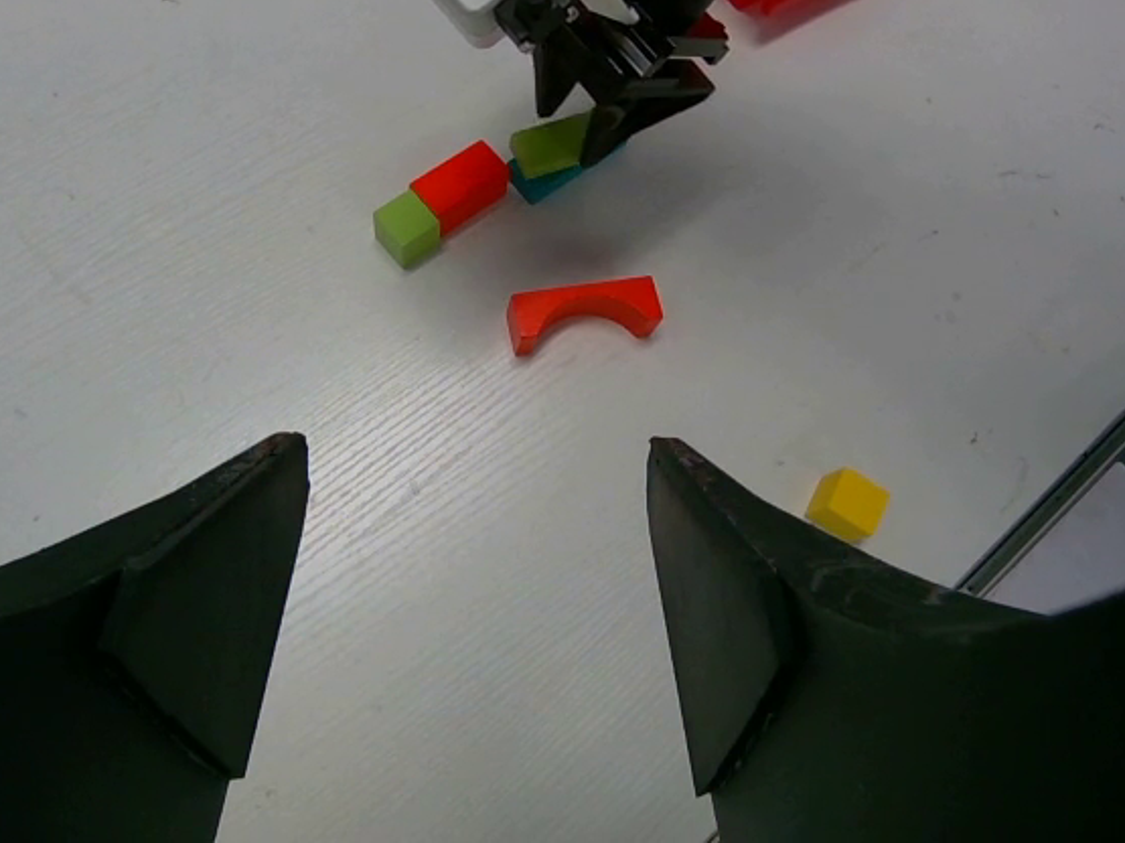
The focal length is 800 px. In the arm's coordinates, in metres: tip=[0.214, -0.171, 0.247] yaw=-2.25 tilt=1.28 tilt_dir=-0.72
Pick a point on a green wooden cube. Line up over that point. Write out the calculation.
Green wooden cube: at (406, 225)
Going straight down, the gripper lands at: (420, 596)
Error right in the picture: about -0.016 m
Error up in the picture: about 0.180 m
Picture right, in the arm's axes = (cos(yaw), sin(yaw)) = (cos(-2.25), sin(-2.25)) = (-0.628, -0.778)
Picture up, in the arm's axes = (-sin(yaw), cos(yaw)) = (0.778, -0.628)
Move = error right * picture right + error up * picture up = -0.016 * (-0.628, -0.778) + 0.180 * (0.778, -0.628) = (0.150, -0.101) m
Target = tip + move = (0.214, -0.171) + (0.150, -0.101) = (0.364, -0.272) m
Distance to move = sqrt(0.150^2 + (-0.101)^2) = 0.181 m
Already lined up (within 0.02 m)? 0.181 >= 0.02, so no
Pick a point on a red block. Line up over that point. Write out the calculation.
Red block: at (469, 183)
Going straight down, the gripper lands at: (420, 596)
Error right in the picture: about 0.014 m
Error up in the picture: about 0.208 m
Picture right, in the arm's axes = (cos(yaw), sin(yaw)) = (cos(-2.25), sin(-2.25)) = (-0.628, -0.778)
Picture up, in the arm's axes = (-sin(yaw), cos(yaw)) = (0.778, -0.628)
Move = error right * picture right + error up * picture up = 0.014 * (-0.628, -0.778) + 0.208 * (0.778, -0.628) = (0.153, -0.142) m
Target = tip + move = (0.214, -0.171) + (0.153, -0.142) = (0.367, -0.313) m
Distance to move = sqrt(0.153^2 + (-0.142)^2) = 0.209 m
Already lined up (within 0.02 m)? 0.209 >= 0.02, so no
